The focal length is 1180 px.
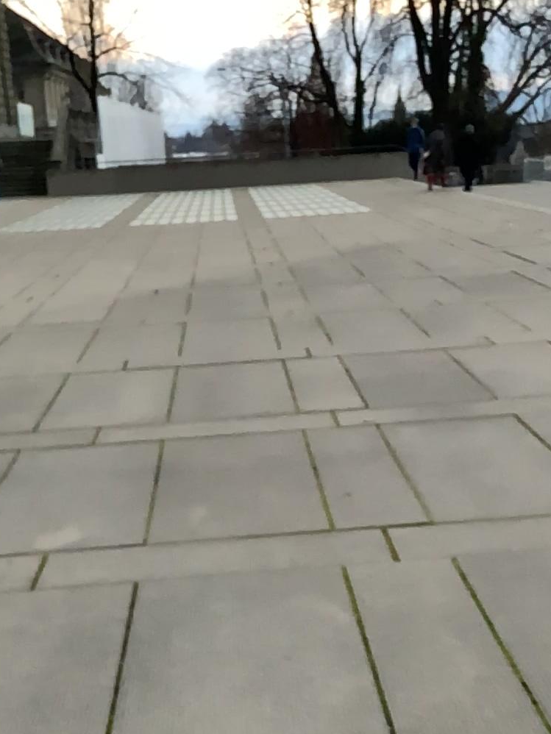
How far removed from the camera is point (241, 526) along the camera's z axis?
4700 millimetres

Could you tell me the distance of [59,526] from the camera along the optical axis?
4.82 meters

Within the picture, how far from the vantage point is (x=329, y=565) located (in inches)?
167

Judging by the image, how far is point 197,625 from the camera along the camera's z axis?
3767 millimetres

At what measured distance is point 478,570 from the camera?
4.08 m

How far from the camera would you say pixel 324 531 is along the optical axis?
15.0 ft

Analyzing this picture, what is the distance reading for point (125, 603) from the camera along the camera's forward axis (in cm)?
398
